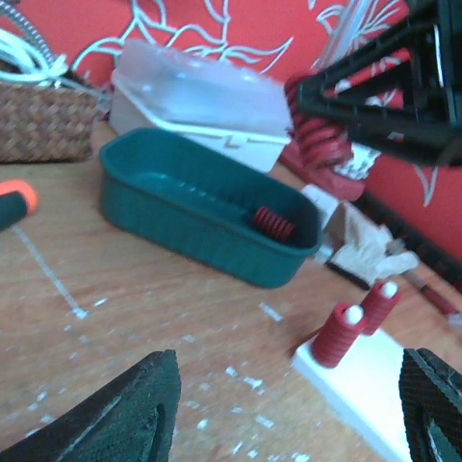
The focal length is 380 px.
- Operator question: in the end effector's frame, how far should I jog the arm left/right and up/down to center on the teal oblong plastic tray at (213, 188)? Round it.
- 10 cm to the left / 9 cm down
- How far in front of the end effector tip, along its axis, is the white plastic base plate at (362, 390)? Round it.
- about 16 cm
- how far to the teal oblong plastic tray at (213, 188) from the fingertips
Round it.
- about 43 cm
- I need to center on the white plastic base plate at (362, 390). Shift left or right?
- right
